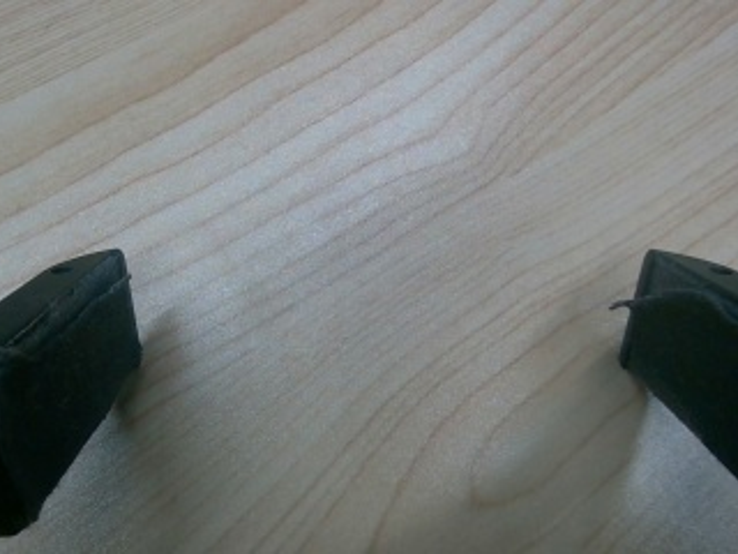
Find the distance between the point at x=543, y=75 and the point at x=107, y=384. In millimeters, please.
118 mm

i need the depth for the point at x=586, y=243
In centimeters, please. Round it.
11 cm

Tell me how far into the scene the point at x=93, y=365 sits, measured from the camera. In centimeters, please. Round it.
7 cm

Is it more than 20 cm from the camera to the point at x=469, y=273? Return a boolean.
false

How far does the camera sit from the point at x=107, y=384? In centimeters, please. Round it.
7 cm

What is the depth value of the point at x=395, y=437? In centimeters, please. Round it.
9 cm

